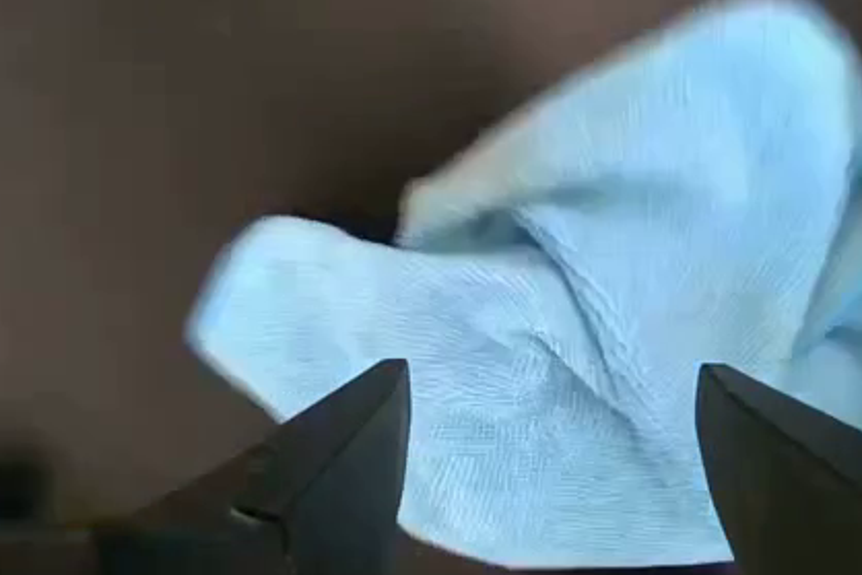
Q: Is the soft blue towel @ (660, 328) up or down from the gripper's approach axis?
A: down
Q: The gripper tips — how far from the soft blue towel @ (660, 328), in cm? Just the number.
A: 8.0
